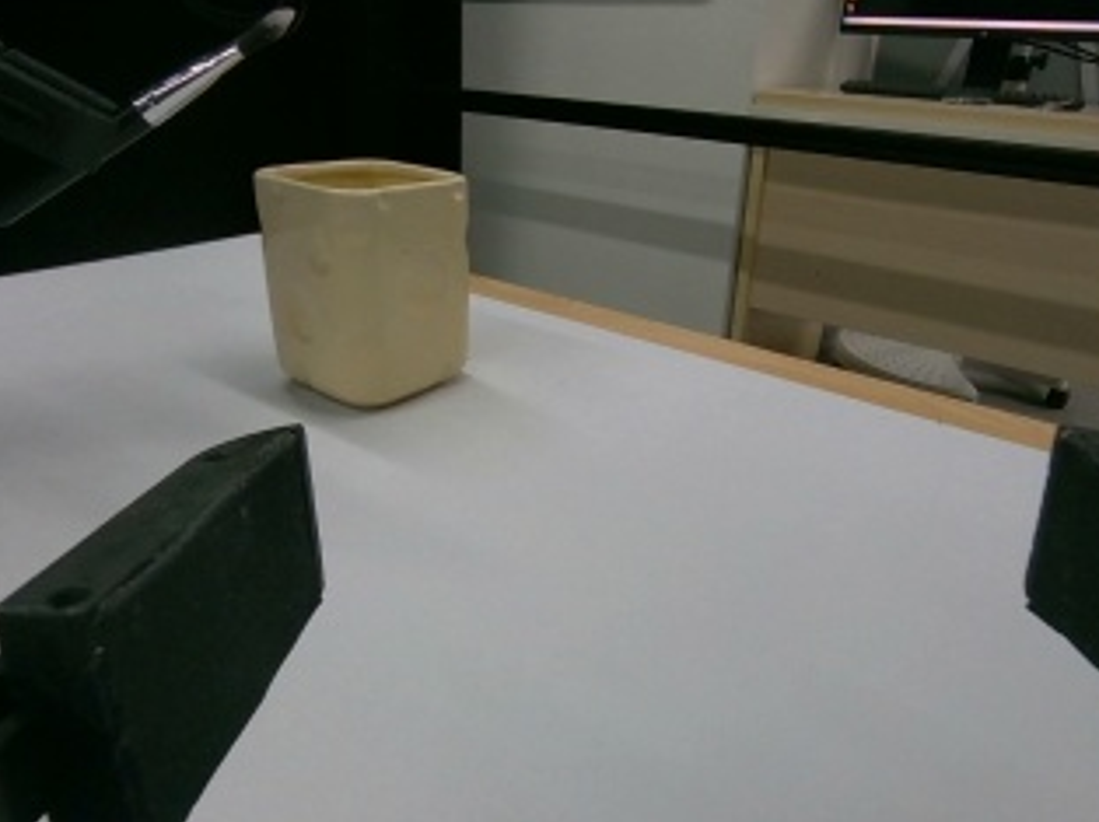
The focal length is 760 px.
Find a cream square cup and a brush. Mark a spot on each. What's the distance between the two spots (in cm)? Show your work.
Cream square cup: pixel (362, 281), depth ≈ 34.9 cm
Brush: pixel (215, 68), depth ≈ 29.2 cm
Offset in the image plane ≈ 8.3 cm
Depth offset = 34.9 - 29.2 = 5.7 cm
Distance = √(offset in the image plane² + depth offset²) = √(8.3² + 5.7²) = 10.1 cm
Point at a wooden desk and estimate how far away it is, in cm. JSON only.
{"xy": [1051, 211], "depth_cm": 125.2}
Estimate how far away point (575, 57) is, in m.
1.582
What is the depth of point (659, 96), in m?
1.514
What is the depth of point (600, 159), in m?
1.666
